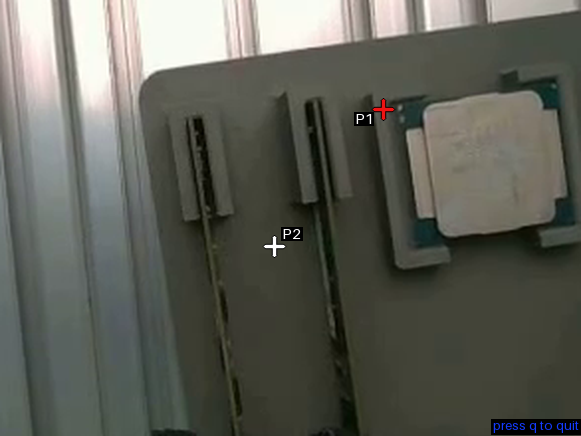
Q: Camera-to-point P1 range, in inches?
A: 9.9
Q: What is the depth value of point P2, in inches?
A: 10.1
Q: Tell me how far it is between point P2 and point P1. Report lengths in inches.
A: 2.2
